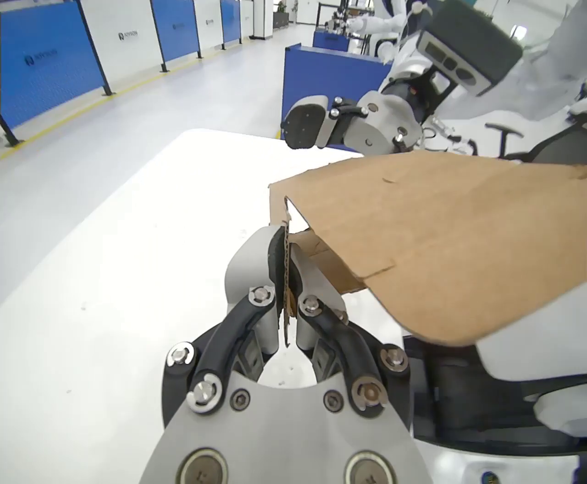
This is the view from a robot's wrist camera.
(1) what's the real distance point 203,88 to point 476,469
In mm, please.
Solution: Estimated: 4224mm.
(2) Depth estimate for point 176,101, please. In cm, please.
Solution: I'd say 275.5cm.
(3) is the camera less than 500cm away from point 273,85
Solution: yes
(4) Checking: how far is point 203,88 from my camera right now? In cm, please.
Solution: I'd estimate 311.8cm.
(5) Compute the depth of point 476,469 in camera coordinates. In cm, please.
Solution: It's roughly 40.0cm from the lens.
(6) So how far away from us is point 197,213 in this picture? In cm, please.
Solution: Roughly 44.6cm from the viewpoint.
